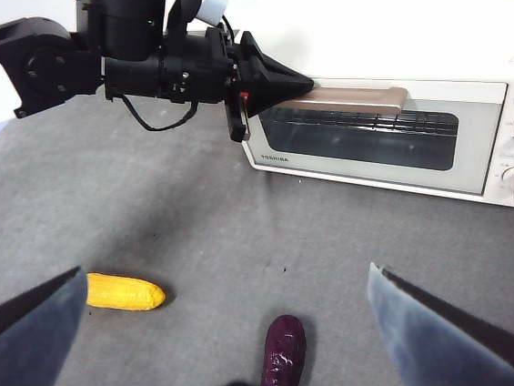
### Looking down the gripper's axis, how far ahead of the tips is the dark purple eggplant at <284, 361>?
roughly 8.4 in

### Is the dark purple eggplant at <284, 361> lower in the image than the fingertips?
yes

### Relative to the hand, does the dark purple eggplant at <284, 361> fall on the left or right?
right

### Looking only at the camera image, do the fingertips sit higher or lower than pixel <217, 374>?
higher

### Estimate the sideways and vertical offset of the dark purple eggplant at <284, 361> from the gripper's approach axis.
right: 2.0 in, then down: 9.2 in

